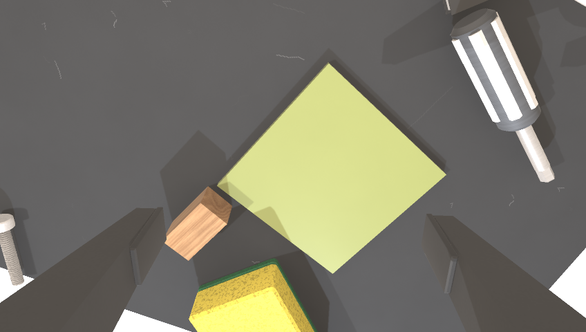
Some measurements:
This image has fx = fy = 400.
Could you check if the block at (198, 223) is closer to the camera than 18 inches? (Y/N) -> Y
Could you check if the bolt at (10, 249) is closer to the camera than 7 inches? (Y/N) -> N
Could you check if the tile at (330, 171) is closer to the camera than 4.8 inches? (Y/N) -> N
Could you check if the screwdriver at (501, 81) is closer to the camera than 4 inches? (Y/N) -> N
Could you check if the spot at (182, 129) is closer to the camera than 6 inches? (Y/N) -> N
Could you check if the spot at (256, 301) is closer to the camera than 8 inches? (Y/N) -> N
